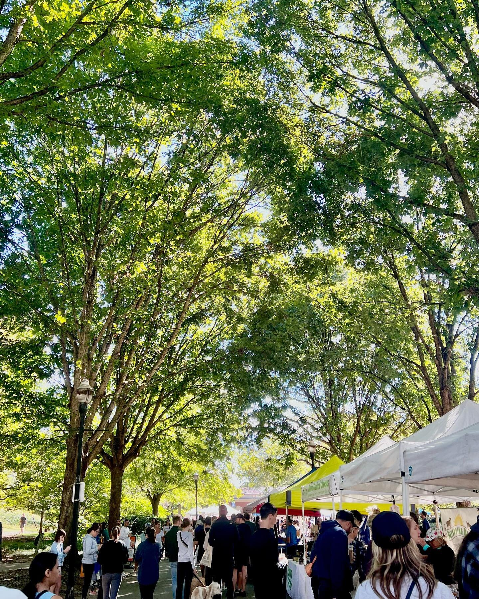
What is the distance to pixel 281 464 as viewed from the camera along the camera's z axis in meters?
22.9

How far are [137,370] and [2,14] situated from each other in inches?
358

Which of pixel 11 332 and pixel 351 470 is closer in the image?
pixel 351 470

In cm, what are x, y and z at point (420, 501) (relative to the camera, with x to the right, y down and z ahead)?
(648, 722, 1736)

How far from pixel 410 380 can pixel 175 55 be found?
608 inches

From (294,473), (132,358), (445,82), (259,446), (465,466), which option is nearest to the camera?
(465,466)

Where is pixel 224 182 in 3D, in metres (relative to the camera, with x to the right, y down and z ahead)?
(-0.49, -3.71, 15.41)

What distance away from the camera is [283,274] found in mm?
16047

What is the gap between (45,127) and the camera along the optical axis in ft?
25.5

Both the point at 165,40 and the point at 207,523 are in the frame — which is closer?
the point at 165,40

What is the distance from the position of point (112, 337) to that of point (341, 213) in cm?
781

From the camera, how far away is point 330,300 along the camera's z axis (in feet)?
53.2

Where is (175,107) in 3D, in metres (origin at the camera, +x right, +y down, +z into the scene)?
(-1.18, -3.50, 8.89)

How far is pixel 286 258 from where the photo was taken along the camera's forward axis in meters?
16.6

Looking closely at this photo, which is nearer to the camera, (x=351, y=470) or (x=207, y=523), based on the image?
(x=351, y=470)

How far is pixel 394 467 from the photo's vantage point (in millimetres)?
6977

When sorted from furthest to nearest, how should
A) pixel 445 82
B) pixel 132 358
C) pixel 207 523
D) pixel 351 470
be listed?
pixel 132 358, pixel 207 523, pixel 445 82, pixel 351 470

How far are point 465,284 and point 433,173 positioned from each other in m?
3.53

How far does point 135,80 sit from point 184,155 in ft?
16.4

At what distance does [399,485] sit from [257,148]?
8.43 meters

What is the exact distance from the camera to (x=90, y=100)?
9648 millimetres

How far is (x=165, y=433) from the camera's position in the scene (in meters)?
22.4

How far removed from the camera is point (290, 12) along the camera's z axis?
33.9 ft
